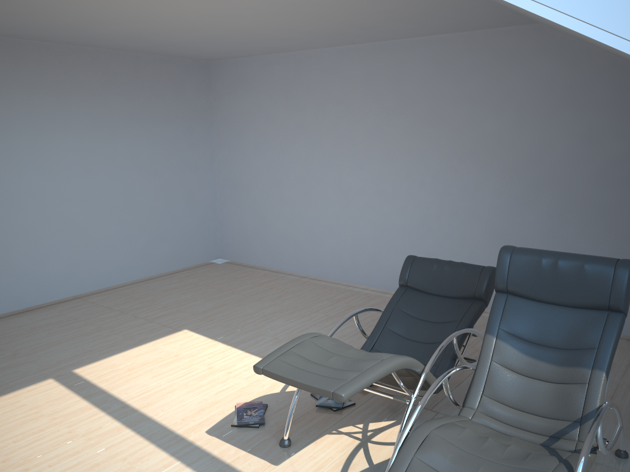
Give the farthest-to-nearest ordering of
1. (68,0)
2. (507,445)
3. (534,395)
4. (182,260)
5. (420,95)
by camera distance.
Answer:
(182,260) > (420,95) > (68,0) > (534,395) > (507,445)

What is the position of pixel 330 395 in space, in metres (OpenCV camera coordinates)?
(0.08, 0.80, 2.83)

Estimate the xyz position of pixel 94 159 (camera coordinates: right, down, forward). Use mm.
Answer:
(-2645, -916, 6752)

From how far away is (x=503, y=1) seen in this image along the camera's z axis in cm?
308

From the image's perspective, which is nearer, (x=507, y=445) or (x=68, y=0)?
(x=507, y=445)

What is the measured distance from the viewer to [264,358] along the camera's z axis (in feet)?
10.5

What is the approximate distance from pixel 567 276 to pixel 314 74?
4606mm

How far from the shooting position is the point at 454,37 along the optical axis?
229 inches

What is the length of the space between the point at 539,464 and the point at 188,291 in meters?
5.21

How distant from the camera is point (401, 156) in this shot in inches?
252

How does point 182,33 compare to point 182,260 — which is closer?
point 182,33

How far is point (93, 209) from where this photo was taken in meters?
6.81

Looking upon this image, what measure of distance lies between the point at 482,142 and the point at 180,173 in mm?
4109

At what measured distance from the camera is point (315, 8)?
4542 millimetres

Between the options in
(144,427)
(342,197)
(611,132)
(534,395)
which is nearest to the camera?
(534,395)

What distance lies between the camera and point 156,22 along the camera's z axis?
16.6 feet

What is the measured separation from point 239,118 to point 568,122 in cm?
435

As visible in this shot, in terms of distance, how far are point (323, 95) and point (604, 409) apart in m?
5.14

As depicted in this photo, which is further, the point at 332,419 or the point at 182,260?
the point at 182,260

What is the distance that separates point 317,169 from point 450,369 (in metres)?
4.43

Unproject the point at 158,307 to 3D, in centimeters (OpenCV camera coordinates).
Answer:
(-177, 81, 637)

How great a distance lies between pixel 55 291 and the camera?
6.54m

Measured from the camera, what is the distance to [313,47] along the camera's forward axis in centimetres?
671
